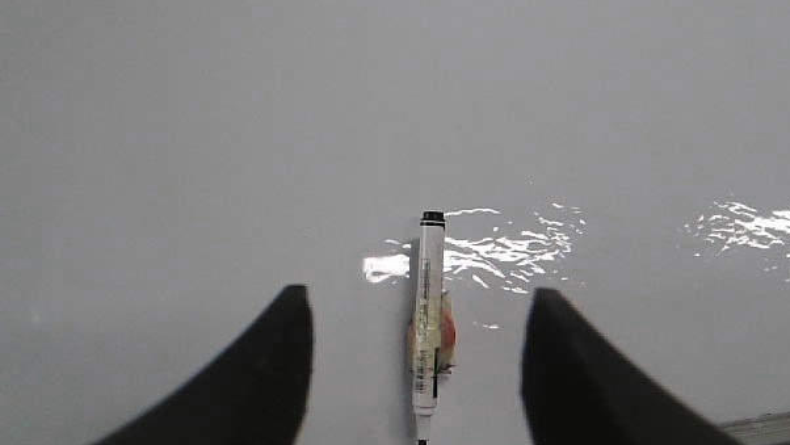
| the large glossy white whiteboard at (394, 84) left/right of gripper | left |
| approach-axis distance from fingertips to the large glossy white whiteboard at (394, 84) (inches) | 13 |
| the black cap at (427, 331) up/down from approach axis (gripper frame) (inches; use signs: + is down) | 5 |
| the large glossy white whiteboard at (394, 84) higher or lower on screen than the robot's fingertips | higher |
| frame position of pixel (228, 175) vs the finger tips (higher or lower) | higher |
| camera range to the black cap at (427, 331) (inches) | 13 |
